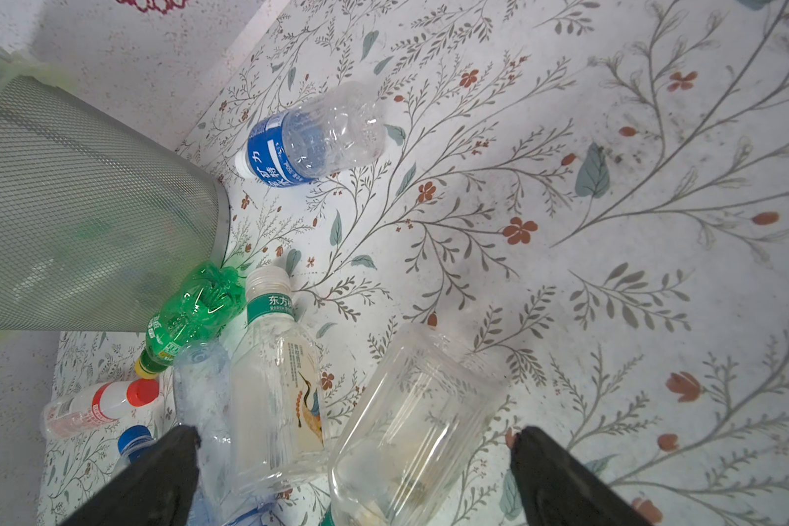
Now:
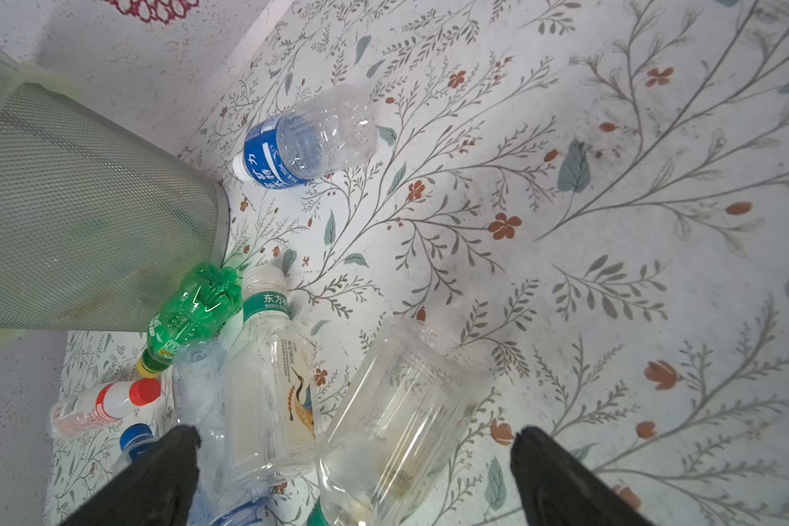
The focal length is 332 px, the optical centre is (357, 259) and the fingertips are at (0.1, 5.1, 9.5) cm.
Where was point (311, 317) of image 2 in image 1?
[317, 319]
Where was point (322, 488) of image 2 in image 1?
[333, 497]
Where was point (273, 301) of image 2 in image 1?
[279, 303]
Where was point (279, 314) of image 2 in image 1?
[284, 316]
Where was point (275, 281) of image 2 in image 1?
[280, 282]
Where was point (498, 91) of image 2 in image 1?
[513, 91]
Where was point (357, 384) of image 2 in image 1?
[370, 391]
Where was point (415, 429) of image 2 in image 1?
[433, 440]
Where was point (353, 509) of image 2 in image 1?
[364, 519]
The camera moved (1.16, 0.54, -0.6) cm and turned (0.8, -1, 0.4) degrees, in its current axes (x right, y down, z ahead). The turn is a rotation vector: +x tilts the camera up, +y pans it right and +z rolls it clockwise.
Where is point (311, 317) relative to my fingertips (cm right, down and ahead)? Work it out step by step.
Same point in image 1: (317, 319)
Lens distortion: small
Without the rotation = (317, 319) rotated by (-0.8, 1, -0.4) degrees = (323, 324)
Parallax in x = 323 - 311 = 12 px
Pixels from centre = 323 - 357 = -34 px
Depth = (focal length · move right - pixels from centre · move ahead) / parallax = (332 · 1.16 - (-34) · (-0.6)) / 12 = (385.12 - 20.4) / 12 = 364.72 / 12 = 30.4 cm
Right of the camera ≈ -4.2 cm
Down from the camera ≈ 5.0 cm
Offset = (right, down, depth) - fingertips = (-4.2, 5.0, 30.4) - (0.1, 5.1, 9.5) = (-4.3, -0.1, 20.9) cm
Between the fingers? no
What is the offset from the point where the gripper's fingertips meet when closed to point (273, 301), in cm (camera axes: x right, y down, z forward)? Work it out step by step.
Same point in image 1: (279, 303)
Lens distortion: small
Without the rotation = (279, 303) rotated by (-0.8, 1, -0.4) degrees = (285, 308)
Parallax in x = 285 - 273 = 12 px
Pixels from centre = 285 - 357 = -72 px
Depth = (focal length · move right - pixels from centre · move ahead) / parallax = (332 · 1.16 - (-72) · (-0.6)) / 12 = (385.12 - 43.2) / 12 = 341.92 / 12 = 28.5 cm
Right of the camera ≈ -7.2 cm
Down from the camera ≈ 3.3 cm
Offset = (right, down, depth) - fingertips = (-7.2, 3.3, 28.5) - (0.1, 5.1, 9.5) = (-7.3, -1.8, 19.0) cm
Between the fingers? no
